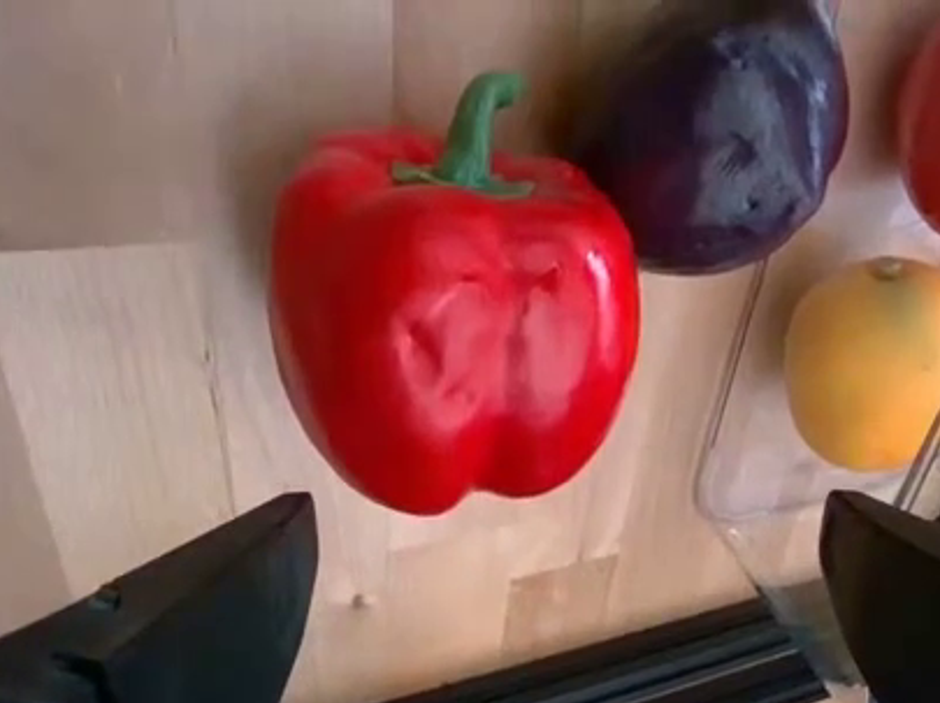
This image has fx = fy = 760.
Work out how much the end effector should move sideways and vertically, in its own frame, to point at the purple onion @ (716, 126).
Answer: right: 3.8 cm, then up: 5.8 cm
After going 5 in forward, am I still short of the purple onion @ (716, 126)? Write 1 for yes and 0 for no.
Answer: 0
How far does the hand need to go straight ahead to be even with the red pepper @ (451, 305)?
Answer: ~3.5 cm
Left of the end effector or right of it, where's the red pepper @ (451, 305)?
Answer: left
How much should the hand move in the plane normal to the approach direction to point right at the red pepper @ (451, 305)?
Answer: left: 1.8 cm, then up: 2.8 cm
